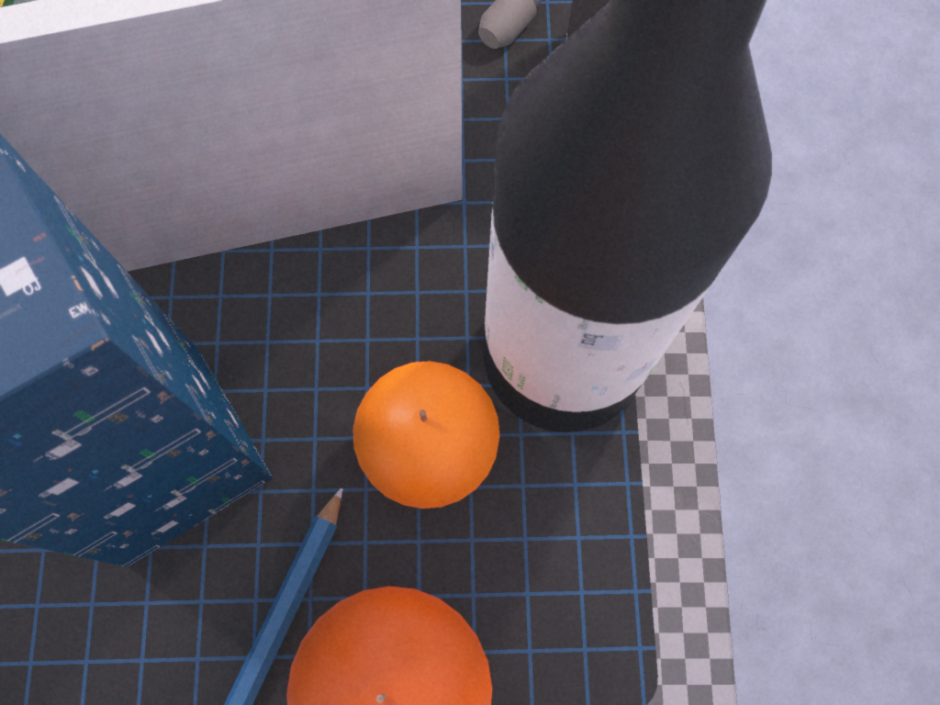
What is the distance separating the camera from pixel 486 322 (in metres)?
0.371

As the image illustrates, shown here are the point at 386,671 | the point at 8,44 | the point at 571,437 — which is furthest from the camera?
the point at 571,437

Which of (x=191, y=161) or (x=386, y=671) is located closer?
(x=386, y=671)

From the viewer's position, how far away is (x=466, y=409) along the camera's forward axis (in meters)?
0.366

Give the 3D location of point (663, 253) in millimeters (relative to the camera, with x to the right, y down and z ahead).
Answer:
(49, -25, 234)

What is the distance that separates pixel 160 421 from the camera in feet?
0.924

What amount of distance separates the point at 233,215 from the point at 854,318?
1033mm

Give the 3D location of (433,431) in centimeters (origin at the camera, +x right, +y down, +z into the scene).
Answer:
(-1.4, 3.1, 36.0)

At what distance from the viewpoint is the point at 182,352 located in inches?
13.98

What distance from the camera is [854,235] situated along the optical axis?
127.2cm

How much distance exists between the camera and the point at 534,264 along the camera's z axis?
0.260 metres

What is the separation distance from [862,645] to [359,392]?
3.045ft

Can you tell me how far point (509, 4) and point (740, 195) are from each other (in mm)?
274

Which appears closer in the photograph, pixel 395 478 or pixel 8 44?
pixel 8 44

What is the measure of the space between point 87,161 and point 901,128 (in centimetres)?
126.9

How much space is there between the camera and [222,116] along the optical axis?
342 mm

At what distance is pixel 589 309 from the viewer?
267 millimetres

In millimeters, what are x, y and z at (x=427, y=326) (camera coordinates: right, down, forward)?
(-20, -12, 433)

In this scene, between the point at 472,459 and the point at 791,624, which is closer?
the point at 472,459

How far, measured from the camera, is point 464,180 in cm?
45.6

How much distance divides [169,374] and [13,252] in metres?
0.069

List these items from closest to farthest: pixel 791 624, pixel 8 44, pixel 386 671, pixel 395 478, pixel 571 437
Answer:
pixel 8 44, pixel 386 671, pixel 395 478, pixel 571 437, pixel 791 624

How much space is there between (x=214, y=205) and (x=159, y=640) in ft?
0.620
